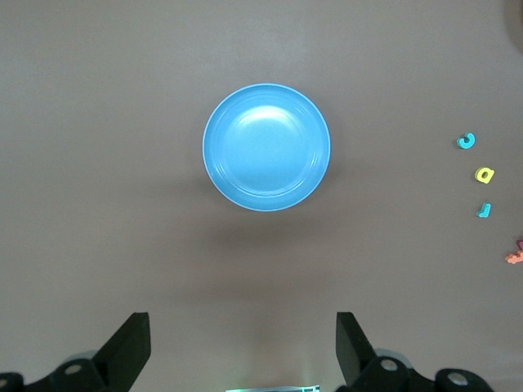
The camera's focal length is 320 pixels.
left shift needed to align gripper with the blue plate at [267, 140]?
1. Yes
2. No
2.

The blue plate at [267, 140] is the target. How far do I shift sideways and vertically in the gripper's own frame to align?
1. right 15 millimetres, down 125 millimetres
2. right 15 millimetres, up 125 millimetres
2.

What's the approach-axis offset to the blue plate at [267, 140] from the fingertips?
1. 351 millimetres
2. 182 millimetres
1.

